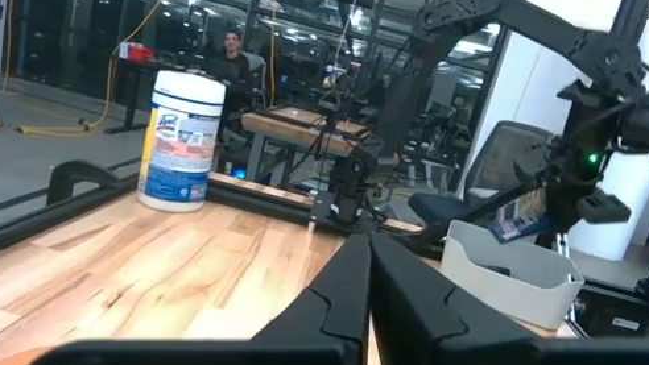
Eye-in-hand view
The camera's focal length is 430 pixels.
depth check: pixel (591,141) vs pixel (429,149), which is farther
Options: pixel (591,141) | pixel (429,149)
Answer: pixel (429,149)
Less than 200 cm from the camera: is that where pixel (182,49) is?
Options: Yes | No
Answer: No
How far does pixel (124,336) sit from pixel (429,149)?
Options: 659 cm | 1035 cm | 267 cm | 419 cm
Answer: 267 cm
